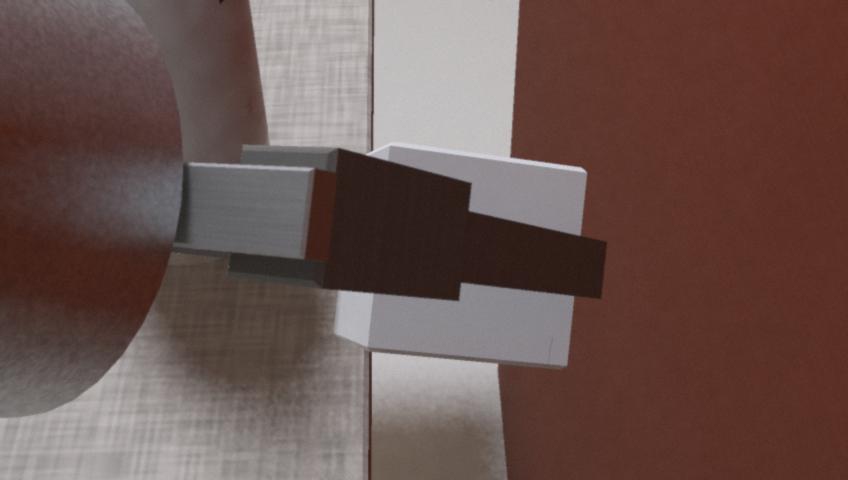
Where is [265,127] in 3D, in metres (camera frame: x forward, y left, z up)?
(0.476, 0.067, 0.048)

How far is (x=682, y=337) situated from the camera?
0.40m

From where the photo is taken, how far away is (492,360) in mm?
267

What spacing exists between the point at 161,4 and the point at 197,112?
5.1 centimetres

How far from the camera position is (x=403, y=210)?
0.561 ft

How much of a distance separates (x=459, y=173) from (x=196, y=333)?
8.84 inches

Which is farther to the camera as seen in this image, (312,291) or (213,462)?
(312,291)

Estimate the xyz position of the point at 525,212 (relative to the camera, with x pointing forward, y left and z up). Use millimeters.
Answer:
(269, -24, 7)

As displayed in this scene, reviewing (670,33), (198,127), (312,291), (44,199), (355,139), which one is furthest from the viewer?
(355,139)

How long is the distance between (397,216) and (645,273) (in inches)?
11.97

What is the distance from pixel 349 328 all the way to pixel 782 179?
0.12 meters

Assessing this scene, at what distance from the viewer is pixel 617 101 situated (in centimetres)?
50.9

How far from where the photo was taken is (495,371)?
129.8cm

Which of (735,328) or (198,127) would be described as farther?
(198,127)

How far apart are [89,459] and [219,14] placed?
0.562ft

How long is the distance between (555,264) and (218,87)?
0.745 feet

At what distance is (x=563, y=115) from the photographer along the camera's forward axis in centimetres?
68.8

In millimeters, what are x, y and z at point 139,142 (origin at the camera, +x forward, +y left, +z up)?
(154, 39, 13)

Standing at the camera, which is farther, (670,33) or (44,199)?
(670,33)

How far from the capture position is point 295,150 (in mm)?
160

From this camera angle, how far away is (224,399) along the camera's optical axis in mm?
436

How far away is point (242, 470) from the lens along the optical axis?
0.41 m

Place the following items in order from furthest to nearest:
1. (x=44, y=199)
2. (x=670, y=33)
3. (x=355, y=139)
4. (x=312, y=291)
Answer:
(x=355, y=139)
(x=312, y=291)
(x=670, y=33)
(x=44, y=199)
